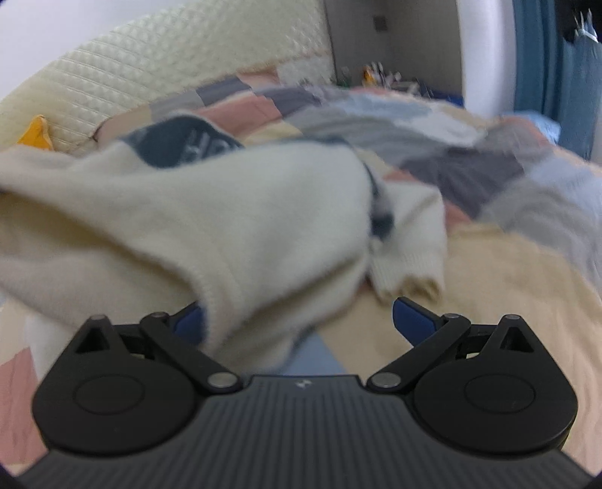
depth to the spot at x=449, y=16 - 881 mm
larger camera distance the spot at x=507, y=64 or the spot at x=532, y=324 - the spot at x=507, y=64
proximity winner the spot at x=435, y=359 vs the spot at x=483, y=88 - the spot at x=435, y=359
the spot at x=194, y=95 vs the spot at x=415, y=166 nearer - the spot at x=415, y=166
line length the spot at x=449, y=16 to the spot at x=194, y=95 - 1200 mm
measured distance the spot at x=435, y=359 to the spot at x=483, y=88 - 1627 mm
